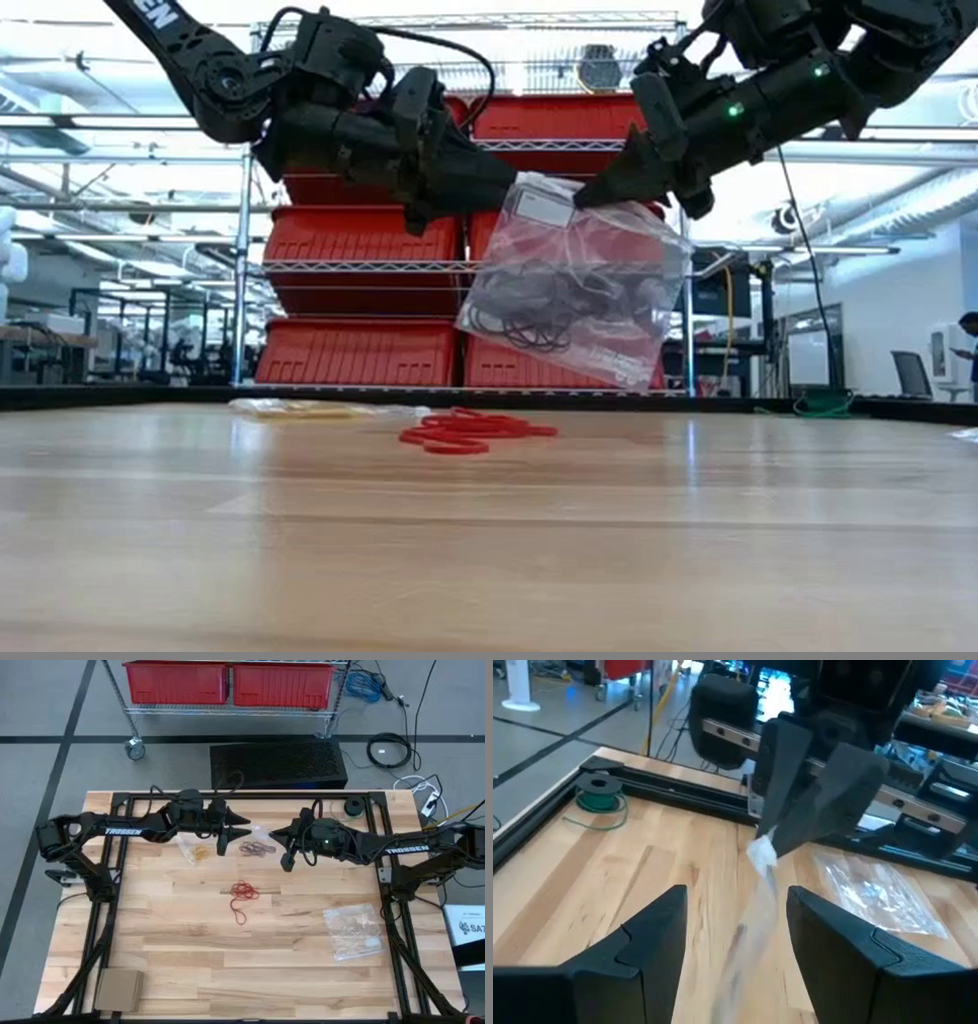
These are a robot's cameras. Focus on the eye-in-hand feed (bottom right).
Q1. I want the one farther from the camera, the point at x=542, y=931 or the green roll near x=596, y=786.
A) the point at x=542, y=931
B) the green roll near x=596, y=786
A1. B

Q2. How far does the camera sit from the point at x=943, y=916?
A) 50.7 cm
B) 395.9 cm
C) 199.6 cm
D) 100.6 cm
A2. A

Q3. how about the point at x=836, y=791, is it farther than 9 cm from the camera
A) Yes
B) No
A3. A

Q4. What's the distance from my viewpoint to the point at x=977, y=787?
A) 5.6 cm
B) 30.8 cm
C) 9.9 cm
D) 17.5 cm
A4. D

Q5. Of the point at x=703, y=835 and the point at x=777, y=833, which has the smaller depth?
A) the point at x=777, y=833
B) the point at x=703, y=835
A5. A

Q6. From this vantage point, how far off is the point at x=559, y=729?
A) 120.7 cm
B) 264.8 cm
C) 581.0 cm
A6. B

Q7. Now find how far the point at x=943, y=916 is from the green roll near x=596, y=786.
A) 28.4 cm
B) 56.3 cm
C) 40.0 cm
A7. B

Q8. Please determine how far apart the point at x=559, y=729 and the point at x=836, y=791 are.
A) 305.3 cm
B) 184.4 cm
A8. A

